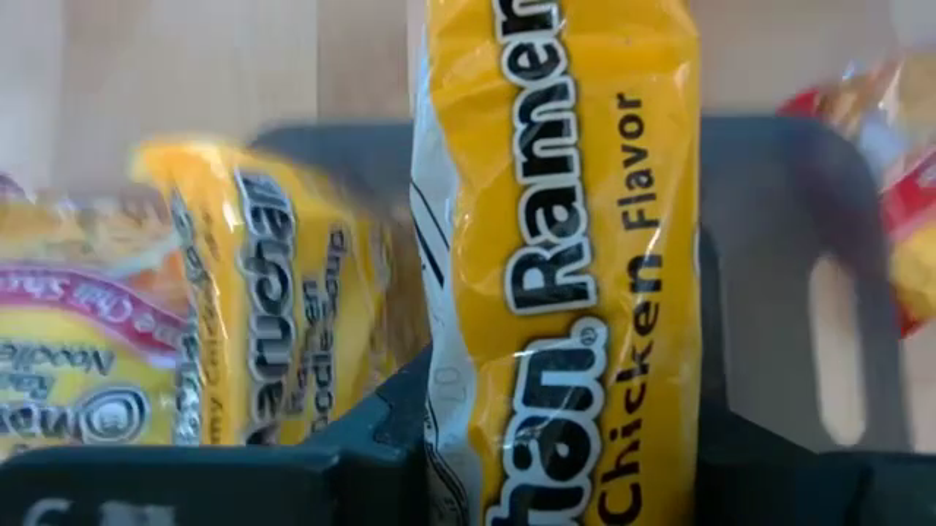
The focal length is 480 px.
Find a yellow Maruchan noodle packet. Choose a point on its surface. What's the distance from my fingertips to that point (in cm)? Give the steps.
Where the fingertips would meet: pixel (515, 350), depth ≈ 11.0 cm
Yellow Maruchan noodle packet: pixel (553, 197), depth ≈ 6.6 cm
Forward = object depth − fingertip depth = 6.6 − 11.0 = -4.4 cm
Right of the fingertips ≈ 0.1 cm
Down from the fingertips ≈ -2.9 cm
Straight-line distance = √(forward² + right² + down²) = √((-4.4)² + 0.1² + (-2.9)²) = 5.3 cm
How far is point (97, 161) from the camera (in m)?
0.244
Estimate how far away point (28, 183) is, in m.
0.245
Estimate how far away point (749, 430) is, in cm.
6.3
